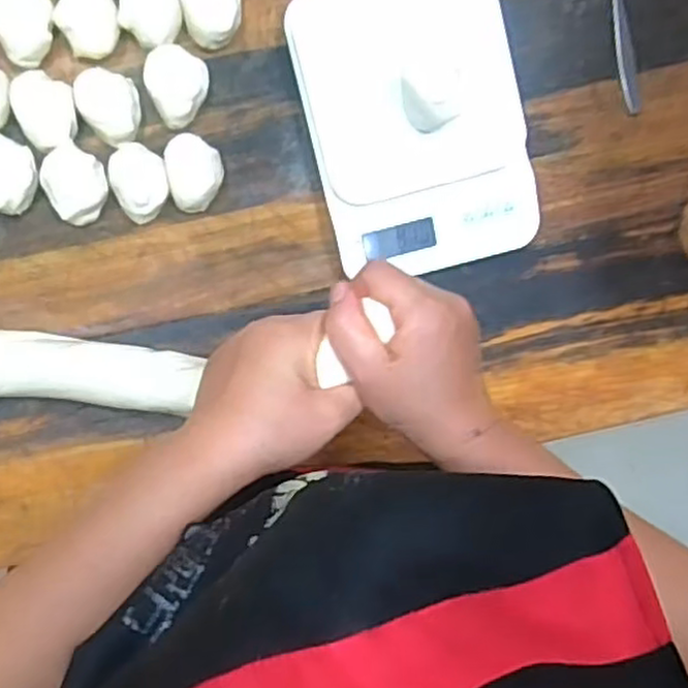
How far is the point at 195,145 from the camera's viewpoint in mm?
517

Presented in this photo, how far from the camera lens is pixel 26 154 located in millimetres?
511

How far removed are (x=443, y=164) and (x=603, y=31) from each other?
0.555 feet

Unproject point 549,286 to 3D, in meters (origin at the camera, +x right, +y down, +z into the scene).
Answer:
(0.158, -0.042, 0.590)

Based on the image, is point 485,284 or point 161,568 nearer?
point 161,568

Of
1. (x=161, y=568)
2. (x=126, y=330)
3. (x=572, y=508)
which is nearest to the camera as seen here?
(x=572, y=508)

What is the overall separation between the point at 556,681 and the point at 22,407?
434 millimetres

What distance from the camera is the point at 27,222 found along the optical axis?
52.5 centimetres

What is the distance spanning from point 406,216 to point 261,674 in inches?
14.88

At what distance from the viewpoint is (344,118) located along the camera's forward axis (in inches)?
20.45

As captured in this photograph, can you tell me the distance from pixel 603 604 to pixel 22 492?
432 mm

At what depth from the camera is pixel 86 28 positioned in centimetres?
50.5

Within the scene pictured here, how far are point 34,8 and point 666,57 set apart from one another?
0.461 m

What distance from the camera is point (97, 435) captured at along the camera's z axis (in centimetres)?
54.0

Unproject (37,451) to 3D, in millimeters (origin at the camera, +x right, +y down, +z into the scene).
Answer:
(-231, 82, 536)

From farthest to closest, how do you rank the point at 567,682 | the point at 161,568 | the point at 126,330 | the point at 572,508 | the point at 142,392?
the point at 126,330, the point at 142,392, the point at 161,568, the point at 572,508, the point at 567,682

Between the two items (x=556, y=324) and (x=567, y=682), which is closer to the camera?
(x=567, y=682)

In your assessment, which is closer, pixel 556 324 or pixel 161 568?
pixel 161 568

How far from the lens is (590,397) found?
0.589 m

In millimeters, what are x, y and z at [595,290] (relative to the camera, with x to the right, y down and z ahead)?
(196, -39, 597)

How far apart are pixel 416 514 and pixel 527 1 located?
43.6 cm

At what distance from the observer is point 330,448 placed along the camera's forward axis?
555mm

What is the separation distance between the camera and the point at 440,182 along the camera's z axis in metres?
0.532
